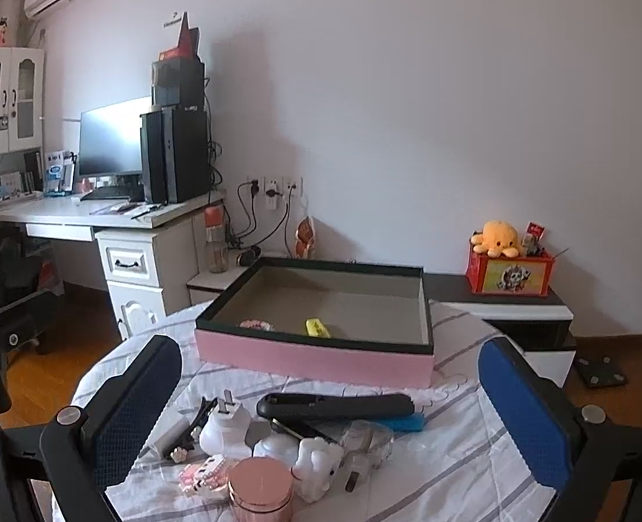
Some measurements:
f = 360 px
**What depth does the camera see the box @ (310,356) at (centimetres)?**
38.6 centimetres

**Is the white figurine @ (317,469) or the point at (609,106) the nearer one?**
The white figurine @ (317,469)

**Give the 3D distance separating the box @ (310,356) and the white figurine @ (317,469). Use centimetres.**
15.7 centimetres

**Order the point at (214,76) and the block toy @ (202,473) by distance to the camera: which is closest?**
The block toy @ (202,473)

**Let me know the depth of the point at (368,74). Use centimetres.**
128.9 centimetres

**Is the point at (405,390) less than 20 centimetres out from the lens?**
No

